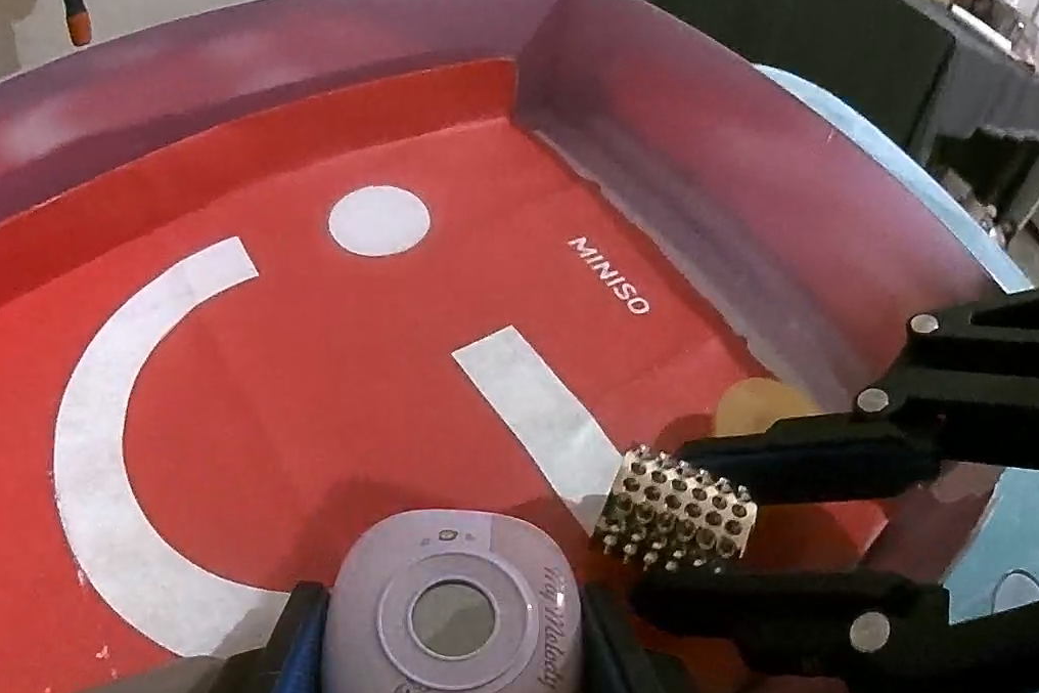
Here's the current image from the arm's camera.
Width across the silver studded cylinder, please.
0.021m

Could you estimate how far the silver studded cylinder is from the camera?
0.120m

